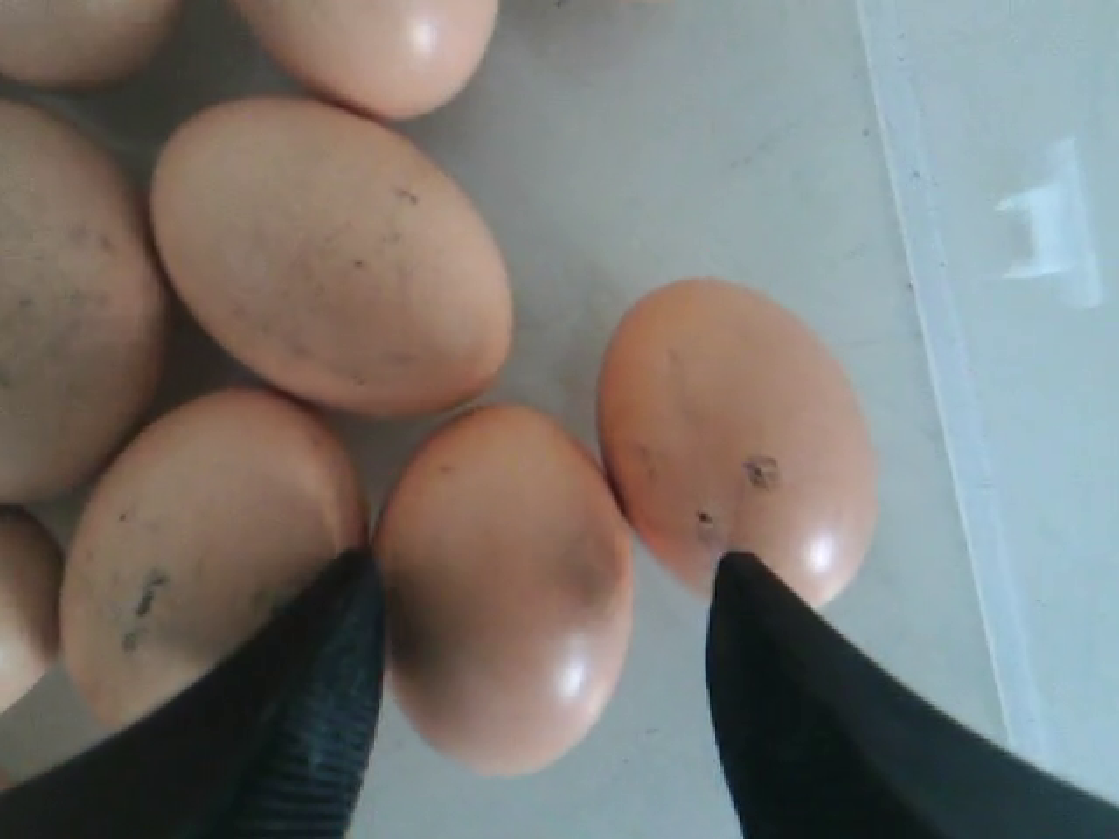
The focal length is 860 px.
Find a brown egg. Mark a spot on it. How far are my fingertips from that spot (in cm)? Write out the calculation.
Where the fingertips would meet: at (552, 612), depth ≈ 12.0 cm
Brown egg: at (507, 586), depth ≈ 12.5 cm
Ahead = object depth - fingertip depth = 12.5 - 12.0 = 0.5 cm
Right of the fingertips ≈ -0.6 cm
Down from the fingertips ≈ -0.2 cm
Total distance = √(ahead² + right² + down²) = √(0.5² + (-0.6)² + (-0.2)²) = 0.8 cm
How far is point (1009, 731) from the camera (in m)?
0.19
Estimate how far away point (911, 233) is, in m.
0.18
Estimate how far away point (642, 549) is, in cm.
17.0
